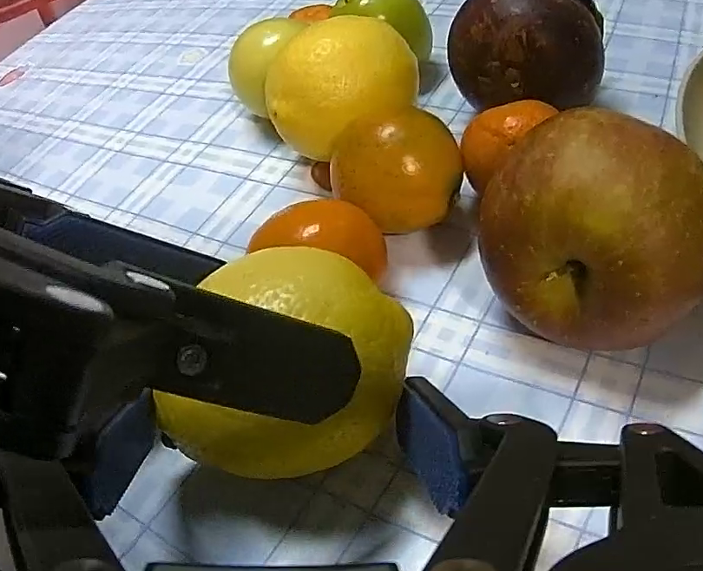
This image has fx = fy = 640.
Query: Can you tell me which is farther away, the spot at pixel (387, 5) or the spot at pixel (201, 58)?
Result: Given the spot at pixel (387, 5) and the spot at pixel (201, 58), the farther one from the lens is the spot at pixel (201, 58).
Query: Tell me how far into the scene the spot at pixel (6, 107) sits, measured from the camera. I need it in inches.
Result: The depth at the spot at pixel (6, 107) is 15.3 inches.
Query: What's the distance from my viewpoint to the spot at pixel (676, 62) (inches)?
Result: The camera is separated from the spot at pixel (676, 62) by 10.3 inches.
